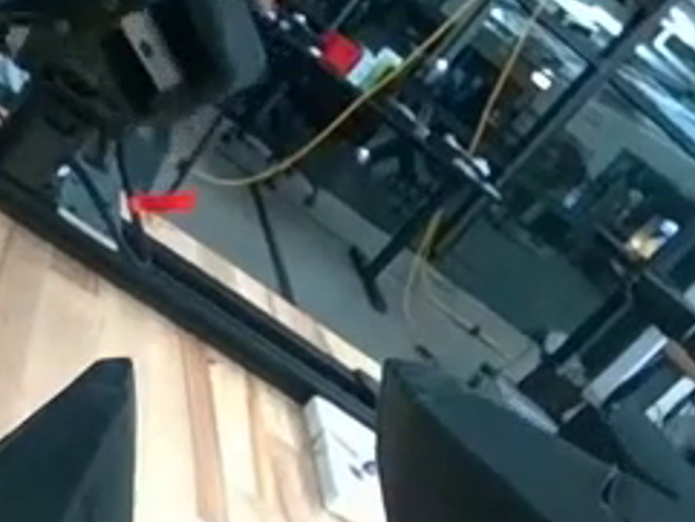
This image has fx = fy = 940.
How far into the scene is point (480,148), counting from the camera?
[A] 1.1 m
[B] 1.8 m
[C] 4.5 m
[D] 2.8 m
C

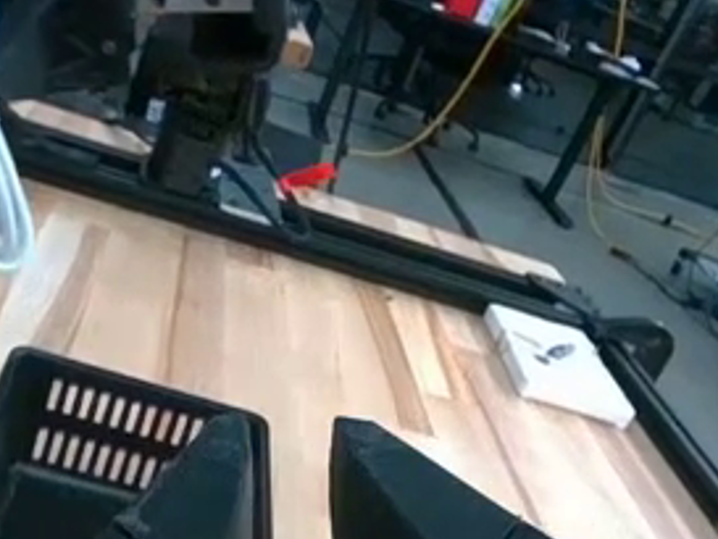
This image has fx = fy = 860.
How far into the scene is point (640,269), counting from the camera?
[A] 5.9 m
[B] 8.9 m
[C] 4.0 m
C

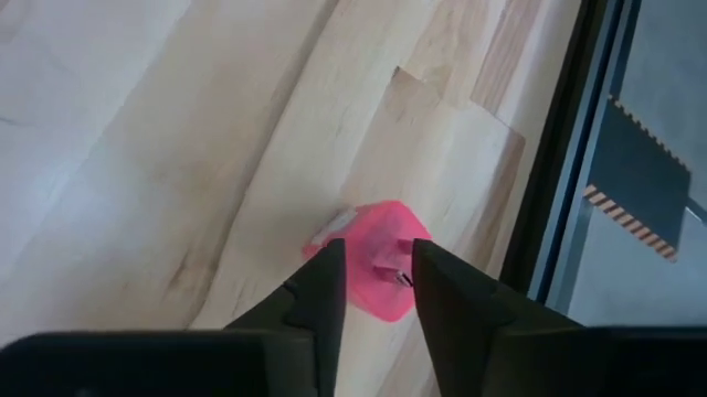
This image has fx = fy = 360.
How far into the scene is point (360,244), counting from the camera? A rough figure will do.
0.1 m

